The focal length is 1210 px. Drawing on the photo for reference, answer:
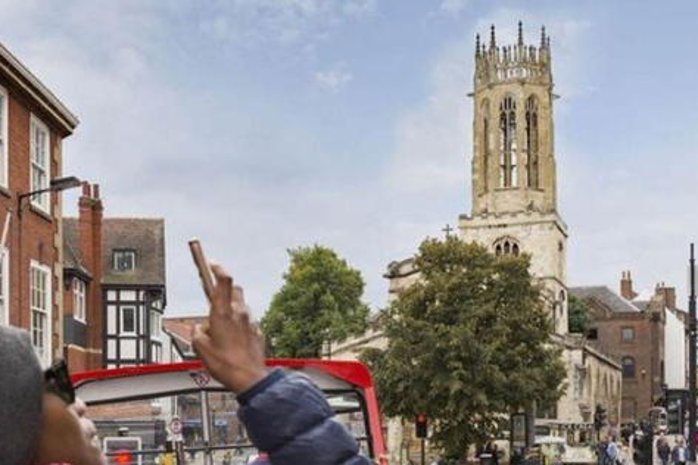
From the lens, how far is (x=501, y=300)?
158 ft

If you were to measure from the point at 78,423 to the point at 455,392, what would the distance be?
42809 mm

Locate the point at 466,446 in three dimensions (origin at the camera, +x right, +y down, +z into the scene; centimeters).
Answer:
(448, 821, 4600)

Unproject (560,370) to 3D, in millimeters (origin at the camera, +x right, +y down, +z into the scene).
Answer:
(8388, 5467, 47551)

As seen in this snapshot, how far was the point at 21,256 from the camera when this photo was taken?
2298cm

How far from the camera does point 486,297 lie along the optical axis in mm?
47839

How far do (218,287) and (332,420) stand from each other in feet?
1.01

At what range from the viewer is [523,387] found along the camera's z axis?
4528 centimetres

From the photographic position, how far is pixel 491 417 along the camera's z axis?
152 ft

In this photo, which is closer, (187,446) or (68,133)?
(187,446)

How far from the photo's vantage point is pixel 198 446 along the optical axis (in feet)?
24.4

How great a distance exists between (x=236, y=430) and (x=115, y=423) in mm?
1074

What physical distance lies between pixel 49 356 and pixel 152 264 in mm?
24838

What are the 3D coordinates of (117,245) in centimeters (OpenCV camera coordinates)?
(-958, 52, 5041)

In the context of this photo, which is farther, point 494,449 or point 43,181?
point 494,449

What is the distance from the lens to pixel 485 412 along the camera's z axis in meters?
45.6

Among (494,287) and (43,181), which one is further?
(494,287)

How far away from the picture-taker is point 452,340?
45.1 metres

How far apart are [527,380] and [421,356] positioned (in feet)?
13.6

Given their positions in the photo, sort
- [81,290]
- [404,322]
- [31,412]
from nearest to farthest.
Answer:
[31,412], [81,290], [404,322]

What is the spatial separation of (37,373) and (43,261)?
23.3 meters

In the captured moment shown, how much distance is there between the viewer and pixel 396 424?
2633 inches

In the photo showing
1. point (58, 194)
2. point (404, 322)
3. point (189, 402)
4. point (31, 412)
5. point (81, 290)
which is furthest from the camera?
point (404, 322)
